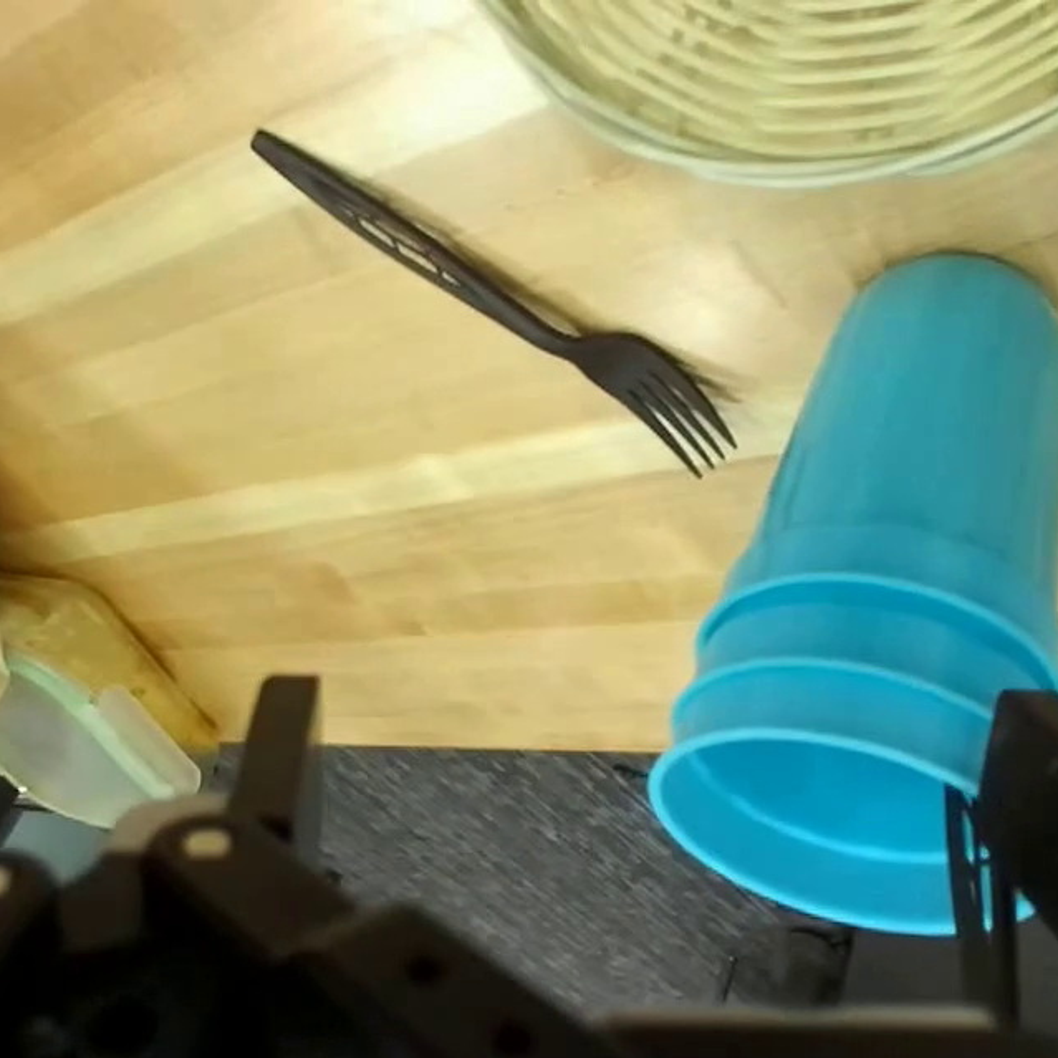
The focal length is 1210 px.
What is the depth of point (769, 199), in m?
0.31
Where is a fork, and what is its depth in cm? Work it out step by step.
Position in the image: (515, 315)
Edge pixels: (323, 158), (734, 449)
Apparent size = sqrt((734 - 323)^2 + (449 - 158)^2) = 504 px
Real size: about 15.3 cm
Distance from the camera = focal length * real size / apparent size = 1210 * 15.3 / 504 = 36.7 cm
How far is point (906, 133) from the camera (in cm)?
28.2
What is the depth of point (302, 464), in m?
0.48
